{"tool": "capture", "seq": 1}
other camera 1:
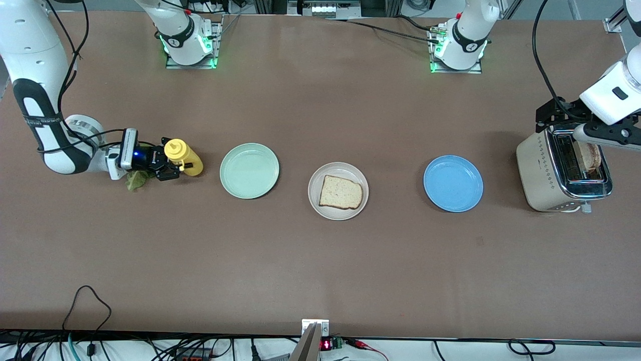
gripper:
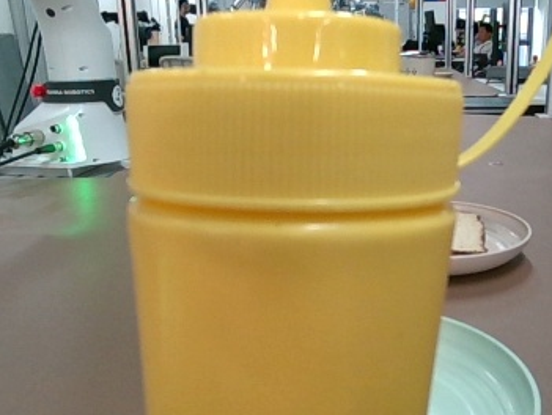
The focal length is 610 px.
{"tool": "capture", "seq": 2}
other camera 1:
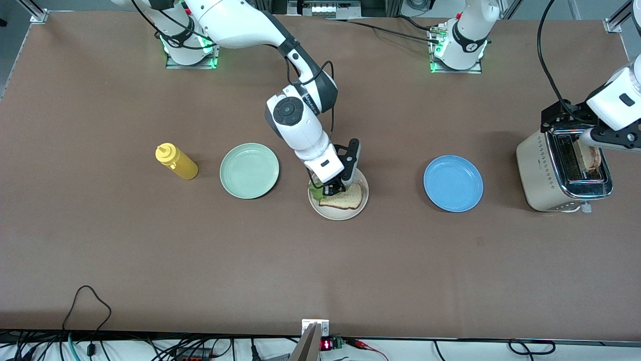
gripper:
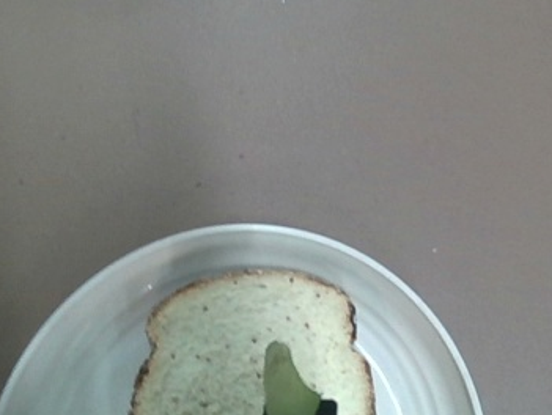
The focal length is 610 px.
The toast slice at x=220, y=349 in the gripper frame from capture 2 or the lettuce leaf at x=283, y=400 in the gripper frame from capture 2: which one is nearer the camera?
The lettuce leaf.

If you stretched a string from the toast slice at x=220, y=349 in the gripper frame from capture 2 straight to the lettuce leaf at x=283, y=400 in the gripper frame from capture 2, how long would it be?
~0.113 metres.

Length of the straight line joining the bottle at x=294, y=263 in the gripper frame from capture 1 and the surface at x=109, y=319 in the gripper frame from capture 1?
~0.433 metres.

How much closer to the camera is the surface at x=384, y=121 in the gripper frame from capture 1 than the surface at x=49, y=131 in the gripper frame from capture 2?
0.232 metres.

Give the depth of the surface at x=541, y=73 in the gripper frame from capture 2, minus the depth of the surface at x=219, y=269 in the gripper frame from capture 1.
0.241 metres.

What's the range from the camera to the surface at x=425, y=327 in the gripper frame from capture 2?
~0.260 metres.

